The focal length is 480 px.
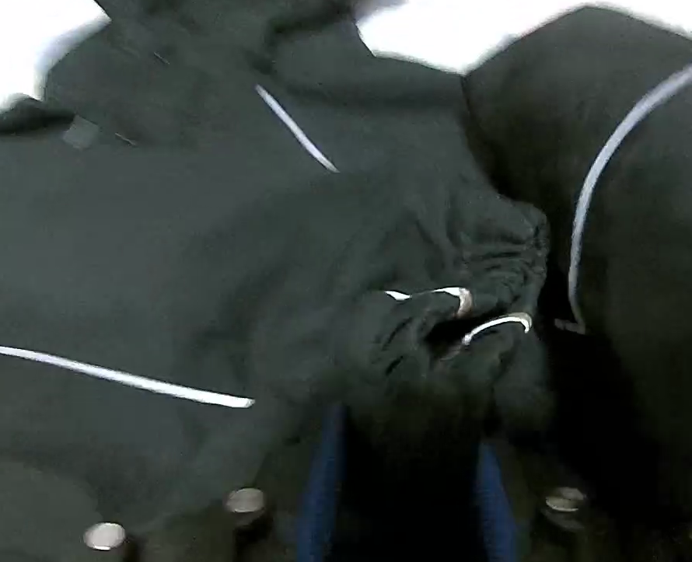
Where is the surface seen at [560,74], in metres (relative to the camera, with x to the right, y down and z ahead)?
(0.065, -0.066, 0.130)

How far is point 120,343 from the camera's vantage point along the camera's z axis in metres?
0.163

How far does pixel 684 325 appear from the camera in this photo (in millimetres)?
77

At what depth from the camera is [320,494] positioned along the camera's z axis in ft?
0.267

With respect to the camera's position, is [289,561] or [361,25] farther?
[361,25]

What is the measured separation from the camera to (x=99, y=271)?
0.180 metres

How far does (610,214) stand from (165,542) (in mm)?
118

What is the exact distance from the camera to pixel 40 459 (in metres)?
0.141

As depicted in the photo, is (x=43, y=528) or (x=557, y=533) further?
(x=43, y=528)

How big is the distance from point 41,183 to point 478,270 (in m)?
0.229

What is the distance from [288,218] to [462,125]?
10.0cm

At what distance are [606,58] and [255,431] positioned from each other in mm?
154

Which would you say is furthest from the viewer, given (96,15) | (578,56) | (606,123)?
(96,15)

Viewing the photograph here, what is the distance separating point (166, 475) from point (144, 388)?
0.104 ft

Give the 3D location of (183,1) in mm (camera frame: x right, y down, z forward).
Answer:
(-135, -218, 315)

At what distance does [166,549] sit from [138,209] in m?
0.161

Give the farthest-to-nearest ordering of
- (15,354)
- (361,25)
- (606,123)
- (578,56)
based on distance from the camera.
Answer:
(361,25) > (15,354) > (578,56) > (606,123)

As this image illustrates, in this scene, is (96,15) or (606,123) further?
(96,15)

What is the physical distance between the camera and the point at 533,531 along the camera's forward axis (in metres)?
0.067

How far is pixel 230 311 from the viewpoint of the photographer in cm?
16.6

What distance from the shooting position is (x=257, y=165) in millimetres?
212

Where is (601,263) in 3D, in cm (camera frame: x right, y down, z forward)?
(6.3, -0.5, 10.6)

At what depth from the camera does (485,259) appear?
0.144m
